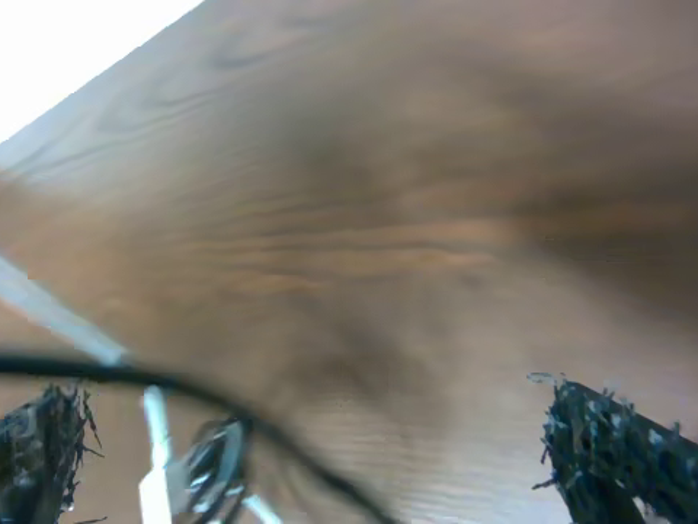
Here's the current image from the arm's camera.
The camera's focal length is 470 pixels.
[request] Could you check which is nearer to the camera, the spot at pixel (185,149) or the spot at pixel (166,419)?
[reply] The spot at pixel (166,419) is closer to the camera.
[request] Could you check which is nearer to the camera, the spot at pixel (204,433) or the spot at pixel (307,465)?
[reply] The spot at pixel (307,465) is closer to the camera.
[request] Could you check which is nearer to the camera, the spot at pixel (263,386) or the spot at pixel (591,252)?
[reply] The spot at pixel (591,252) is closer to the camera.
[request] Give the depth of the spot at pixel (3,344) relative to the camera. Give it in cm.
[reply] It's 54.6 cm away.
